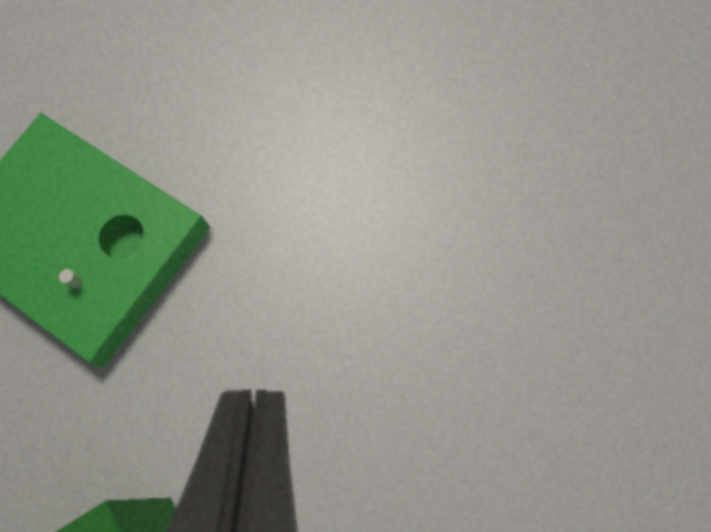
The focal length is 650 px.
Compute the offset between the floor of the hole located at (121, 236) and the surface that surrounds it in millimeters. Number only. 9
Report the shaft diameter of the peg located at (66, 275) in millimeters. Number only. 5
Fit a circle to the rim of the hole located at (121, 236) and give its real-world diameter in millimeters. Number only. 16
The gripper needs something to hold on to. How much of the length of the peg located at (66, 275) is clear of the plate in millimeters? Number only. 7
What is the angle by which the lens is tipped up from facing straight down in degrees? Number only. 19
